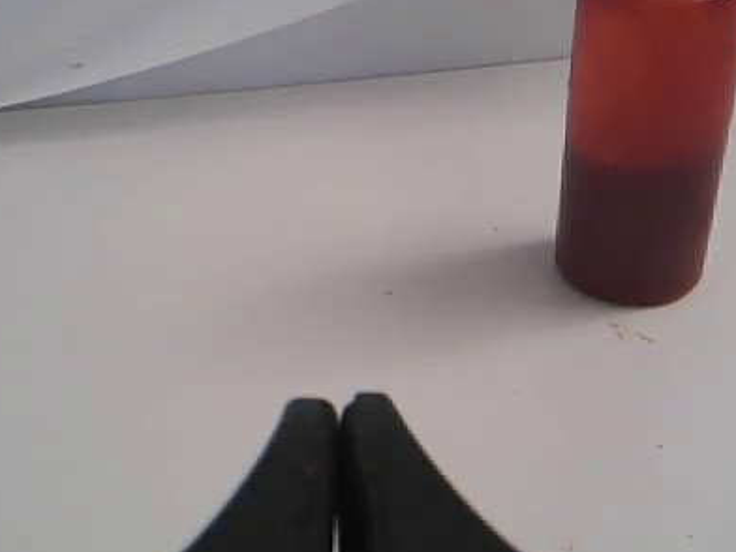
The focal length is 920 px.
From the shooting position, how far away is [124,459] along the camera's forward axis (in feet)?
1.269

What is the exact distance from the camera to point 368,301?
0.471 meters

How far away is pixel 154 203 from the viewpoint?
565mm

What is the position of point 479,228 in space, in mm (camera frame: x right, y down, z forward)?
(63, -27, 525)

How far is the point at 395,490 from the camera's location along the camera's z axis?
3.68 inches

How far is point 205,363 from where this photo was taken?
0.436 m

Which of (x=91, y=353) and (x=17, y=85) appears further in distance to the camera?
(x=17, y=85)

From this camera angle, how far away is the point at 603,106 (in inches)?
16.38

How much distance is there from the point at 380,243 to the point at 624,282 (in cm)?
13.4

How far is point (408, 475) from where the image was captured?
97mm

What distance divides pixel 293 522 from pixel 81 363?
1.236 feet

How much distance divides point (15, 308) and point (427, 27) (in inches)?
14.61

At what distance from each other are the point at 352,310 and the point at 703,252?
0.572 feet

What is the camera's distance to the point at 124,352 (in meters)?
0.445

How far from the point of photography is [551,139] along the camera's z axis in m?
0.613

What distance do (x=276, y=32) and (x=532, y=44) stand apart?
0.645 feet

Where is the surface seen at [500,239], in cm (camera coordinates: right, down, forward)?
(7.3, -2.0, 51.4)

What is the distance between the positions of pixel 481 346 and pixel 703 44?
162 mm

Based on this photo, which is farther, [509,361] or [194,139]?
[194,139]

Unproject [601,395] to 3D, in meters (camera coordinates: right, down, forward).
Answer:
(0.101, 0.052, 0.408)
